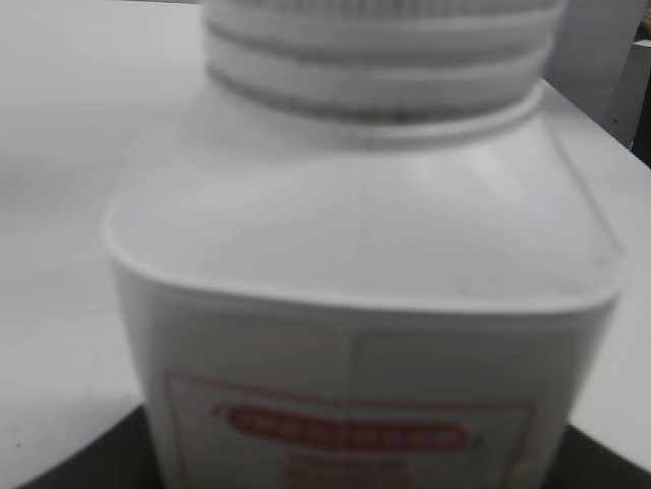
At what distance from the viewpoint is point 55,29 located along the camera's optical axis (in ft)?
1.51

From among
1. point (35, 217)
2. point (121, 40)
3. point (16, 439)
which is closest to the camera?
point (16, 439)

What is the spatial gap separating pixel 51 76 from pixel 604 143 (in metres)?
0.36

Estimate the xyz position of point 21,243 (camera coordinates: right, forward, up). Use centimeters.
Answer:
(-11.6, 19.4, -0.6)

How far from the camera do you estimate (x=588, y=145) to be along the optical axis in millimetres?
281

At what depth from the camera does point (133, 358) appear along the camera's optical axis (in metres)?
0.15

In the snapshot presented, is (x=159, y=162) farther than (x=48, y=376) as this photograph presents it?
Yes

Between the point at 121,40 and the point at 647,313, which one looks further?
the point at 121,40

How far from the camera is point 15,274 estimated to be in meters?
0.18

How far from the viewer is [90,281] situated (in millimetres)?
177

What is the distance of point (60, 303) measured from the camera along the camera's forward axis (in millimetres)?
168

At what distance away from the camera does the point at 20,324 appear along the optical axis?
159mm

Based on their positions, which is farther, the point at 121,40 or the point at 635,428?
the point at 121,40

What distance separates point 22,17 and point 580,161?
51.7 centimetres

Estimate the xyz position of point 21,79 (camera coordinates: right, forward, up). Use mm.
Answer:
(-208, 346, 101)

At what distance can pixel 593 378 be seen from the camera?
0.489 ft

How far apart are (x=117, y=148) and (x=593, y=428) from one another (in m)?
0.24

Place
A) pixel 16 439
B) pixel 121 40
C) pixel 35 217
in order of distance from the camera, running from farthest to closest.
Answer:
pixel 121 40 > pixel 35 217 > pixel 16 439

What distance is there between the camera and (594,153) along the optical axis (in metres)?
0.27

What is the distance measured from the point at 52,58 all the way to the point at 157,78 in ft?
0.33

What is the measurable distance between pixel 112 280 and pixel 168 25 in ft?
1.22

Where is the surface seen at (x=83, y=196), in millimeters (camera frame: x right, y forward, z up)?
(-107, 223, 14)

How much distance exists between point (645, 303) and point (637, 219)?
0.192 ft
